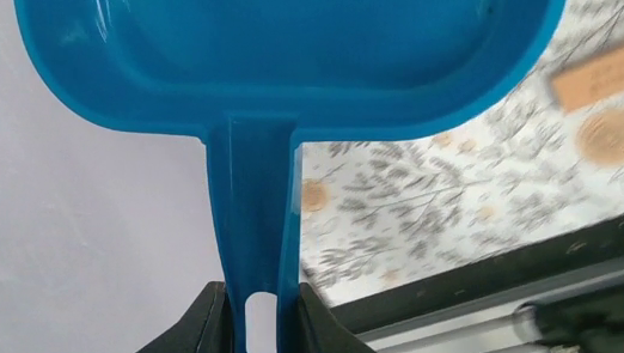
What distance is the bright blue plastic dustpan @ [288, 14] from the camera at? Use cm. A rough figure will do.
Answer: 13
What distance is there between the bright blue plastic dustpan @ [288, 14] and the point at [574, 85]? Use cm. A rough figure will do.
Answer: 27
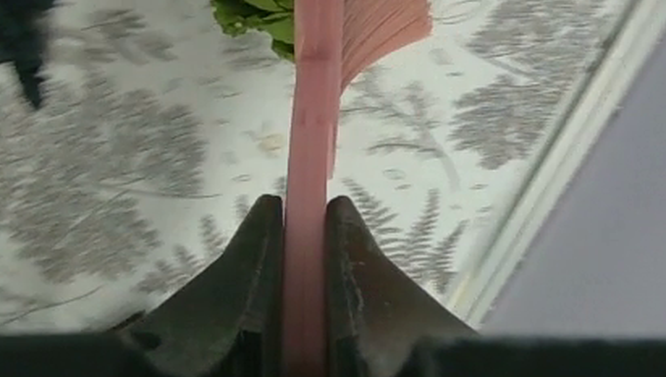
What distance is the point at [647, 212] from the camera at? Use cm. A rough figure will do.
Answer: 36
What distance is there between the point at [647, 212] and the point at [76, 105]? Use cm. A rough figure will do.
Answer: 27
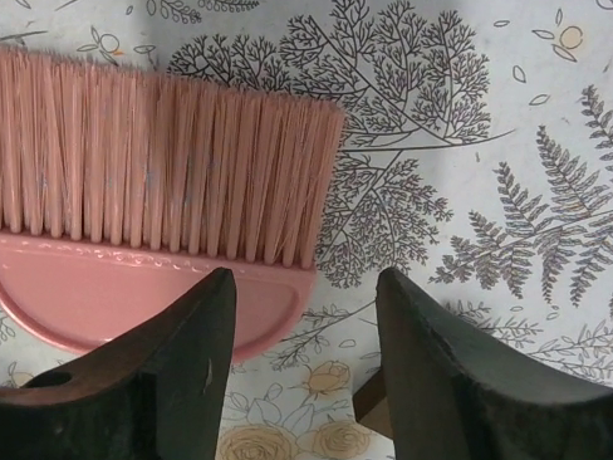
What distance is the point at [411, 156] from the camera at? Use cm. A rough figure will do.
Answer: 19
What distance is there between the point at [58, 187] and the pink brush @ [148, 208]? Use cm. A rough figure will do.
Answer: 3
